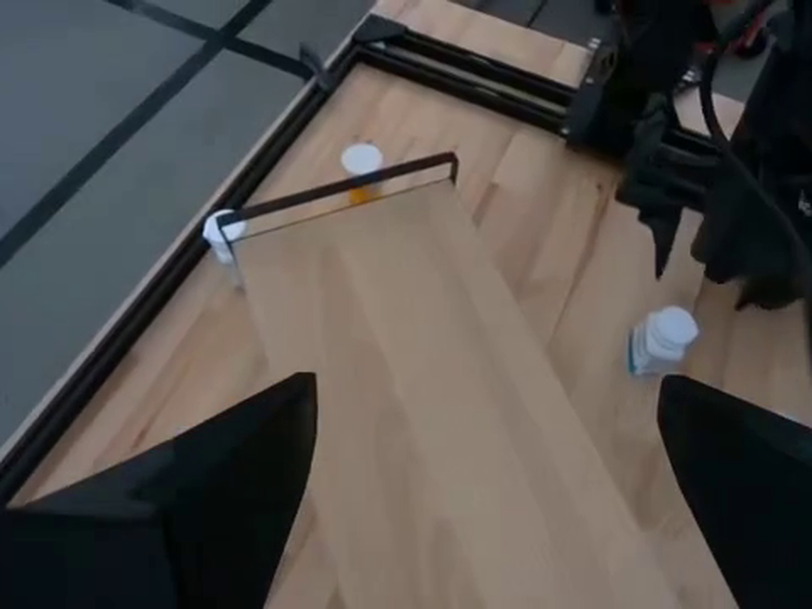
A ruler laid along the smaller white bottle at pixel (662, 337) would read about 3in.
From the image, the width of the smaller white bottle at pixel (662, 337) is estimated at 2in.
